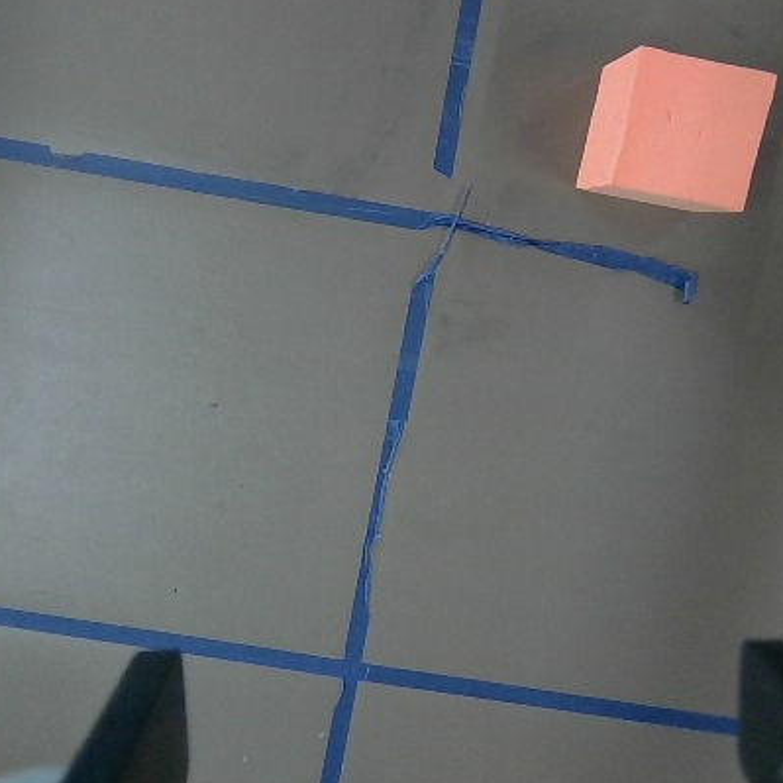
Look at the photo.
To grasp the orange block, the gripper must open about 80 millimeters.
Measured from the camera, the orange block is 387 millimeters away.
